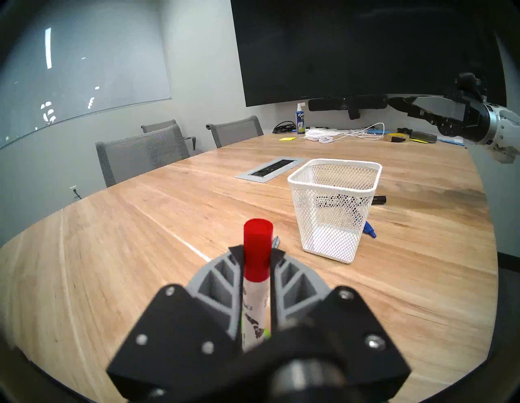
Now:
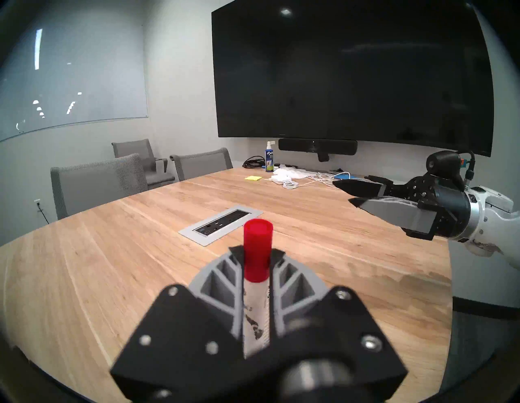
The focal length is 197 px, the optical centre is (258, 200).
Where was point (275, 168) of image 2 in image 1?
[306, 130]
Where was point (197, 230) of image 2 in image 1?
[252, 174]
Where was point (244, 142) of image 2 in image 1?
[271, 109]
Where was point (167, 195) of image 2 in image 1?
[211, 157]
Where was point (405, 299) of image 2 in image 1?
[450, 202]
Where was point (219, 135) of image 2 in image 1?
[247, 104]
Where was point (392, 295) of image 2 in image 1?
[439, 200]
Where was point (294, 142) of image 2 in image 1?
[324, 101]
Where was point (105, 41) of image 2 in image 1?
[122, 29]
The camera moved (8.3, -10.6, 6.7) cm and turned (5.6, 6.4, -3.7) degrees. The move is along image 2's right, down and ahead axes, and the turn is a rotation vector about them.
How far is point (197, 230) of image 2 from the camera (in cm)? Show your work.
In image 1: (252, 174)
Lens distortion: small
With the camera's turn undone = (252, 174) rotated by (-5.6, -6.4, 3.7) degrees = (231, 192)
Disparity in y = 192 - 230 = -38 px
Pixels from centre = 192 - 200 = -8 px
Depth = (focal length * move down - pixels from centre * move ahead) / disparity = (197 * (-10.6) - (-8) * 6.7) / (-38) = (-2088.2 - (-53.6)) / (-38) = -2034.6 / (-38) = 53.5 cm
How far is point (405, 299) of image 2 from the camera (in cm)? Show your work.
In image 1: (450, 202)
Lens distortion: too large to triangulate
Depth ~ 29.4 cm
